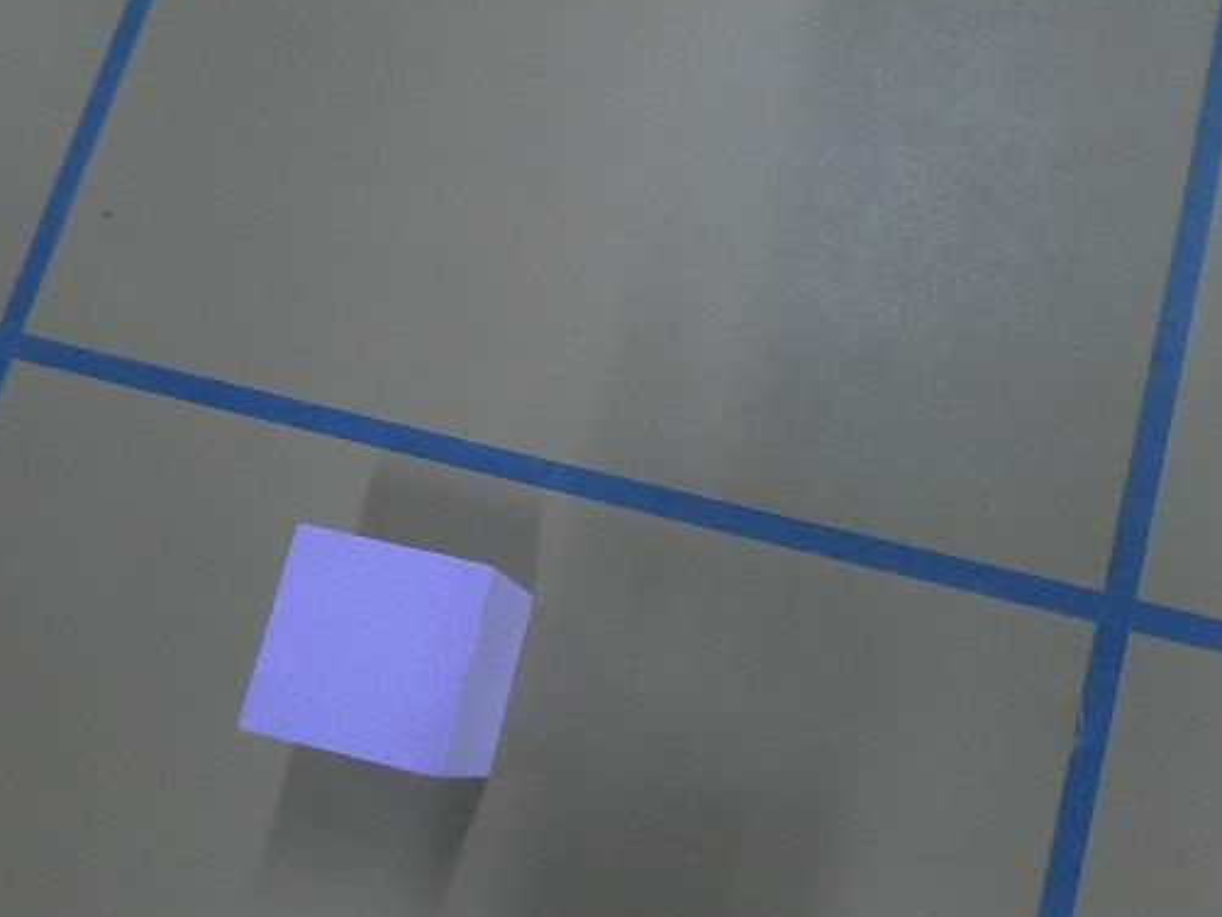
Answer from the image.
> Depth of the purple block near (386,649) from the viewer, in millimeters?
Around 318 millimeters
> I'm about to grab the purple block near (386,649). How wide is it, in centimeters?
Around 7.7 centimeters
